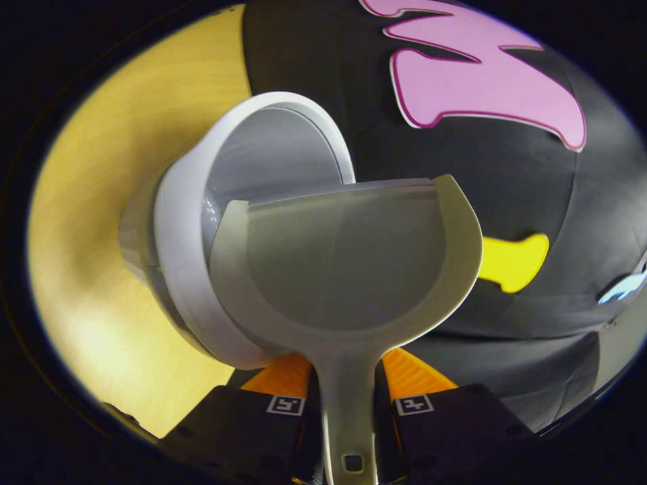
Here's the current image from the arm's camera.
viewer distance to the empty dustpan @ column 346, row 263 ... 17.8 centimetres
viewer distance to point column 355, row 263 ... 17.6 centimetres
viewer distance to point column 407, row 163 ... 32.4 centimetres
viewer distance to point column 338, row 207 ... 19.3 centimetres
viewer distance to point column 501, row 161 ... 23.7 centimetres
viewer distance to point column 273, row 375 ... 9.6 centimetres
